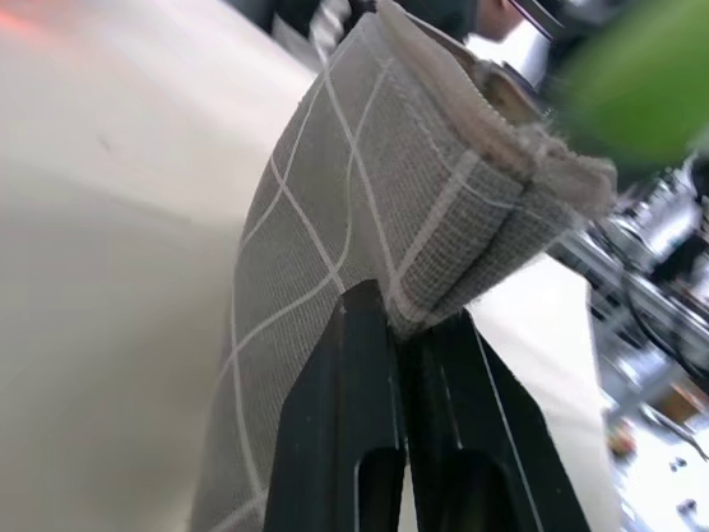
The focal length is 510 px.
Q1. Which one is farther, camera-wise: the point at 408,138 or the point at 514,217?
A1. The point at 408,138.

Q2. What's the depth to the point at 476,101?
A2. 2.9 in.

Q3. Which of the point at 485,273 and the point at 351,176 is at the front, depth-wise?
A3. The point at 485,273.

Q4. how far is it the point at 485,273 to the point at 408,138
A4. 1.2 in.

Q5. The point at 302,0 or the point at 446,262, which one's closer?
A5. The point at 446,262.

